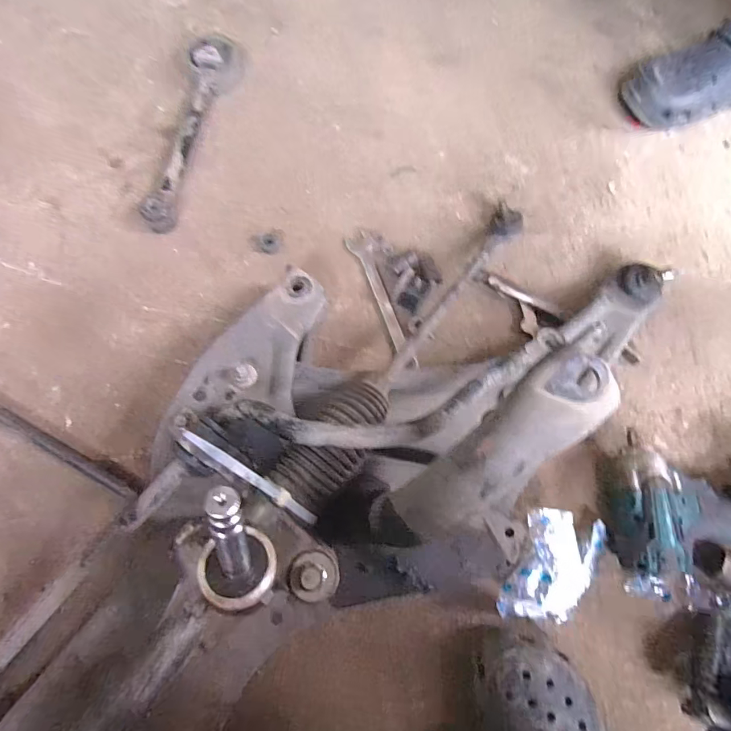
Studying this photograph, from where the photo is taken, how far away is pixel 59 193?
1.902 ft

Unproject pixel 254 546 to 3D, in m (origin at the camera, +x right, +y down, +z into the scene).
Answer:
(-0.083, 0.134, 0.334)

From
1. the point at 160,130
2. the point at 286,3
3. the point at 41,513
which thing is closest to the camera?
the point at 41,513

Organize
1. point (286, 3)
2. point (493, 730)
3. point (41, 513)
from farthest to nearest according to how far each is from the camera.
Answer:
point (286, 3) > point (41, 513) > point (493, 730)

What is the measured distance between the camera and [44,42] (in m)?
0.652

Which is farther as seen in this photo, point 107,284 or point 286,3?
point 286,3

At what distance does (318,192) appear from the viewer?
1.990 feet

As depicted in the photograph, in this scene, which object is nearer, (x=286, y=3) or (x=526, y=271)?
(x=526, y=271)

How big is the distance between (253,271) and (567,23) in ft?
2.130

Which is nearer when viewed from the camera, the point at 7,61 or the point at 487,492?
the point at 487,492

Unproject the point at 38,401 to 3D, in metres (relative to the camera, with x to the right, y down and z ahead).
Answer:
(-0.367, 0.041, 0.505)

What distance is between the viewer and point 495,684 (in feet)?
1.344

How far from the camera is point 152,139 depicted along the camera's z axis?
621 mm

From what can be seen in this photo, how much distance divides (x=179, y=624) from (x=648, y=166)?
0.795 meters

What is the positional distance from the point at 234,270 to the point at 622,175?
0.560 m

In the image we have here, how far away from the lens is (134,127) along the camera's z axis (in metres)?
0.623

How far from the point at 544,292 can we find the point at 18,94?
76.7 centimetres

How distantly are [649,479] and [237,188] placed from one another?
59.7 centimetres

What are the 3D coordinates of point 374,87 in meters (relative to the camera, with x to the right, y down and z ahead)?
(0.014, -0.414, 0.668)

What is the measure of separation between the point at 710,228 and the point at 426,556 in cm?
59.4

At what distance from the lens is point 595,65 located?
0.696 meters

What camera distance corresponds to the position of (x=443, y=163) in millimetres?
639

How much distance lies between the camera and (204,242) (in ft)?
1.889
